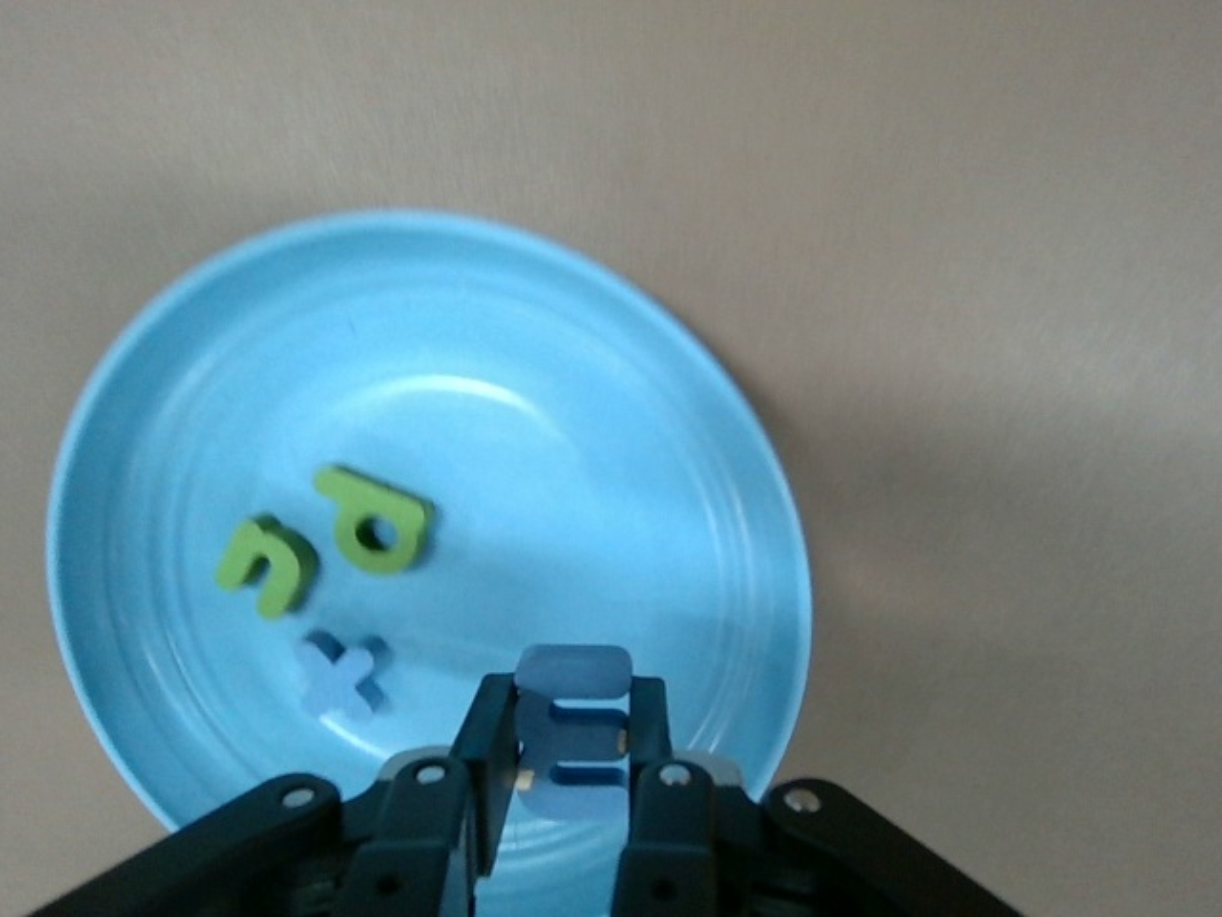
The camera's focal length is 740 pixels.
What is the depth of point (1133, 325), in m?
0.185
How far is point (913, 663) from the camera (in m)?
0.207
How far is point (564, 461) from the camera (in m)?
0.200
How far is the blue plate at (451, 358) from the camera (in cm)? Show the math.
Real span ~ 18.9 cm
Opposite edges: (48, 532), (788, 490)
Apparent span = sqrt((788 - 48)**2 + (532 - 490)**2) = 741 px
Depth = focal length * real span / apparent span = 740 * 18.9 / 741 = 18.9 cm
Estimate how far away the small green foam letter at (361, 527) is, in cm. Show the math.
Real span ~ 2.4 cm
Opposite edges: (348, 560), (380, 482)
Apparent span = sqrt((380 - 348)**2 + (560 - 482)**2) = 84 px
Depth = focal length * real span / apparent span = 740 * 2.4 / 84 = 21.1 cm
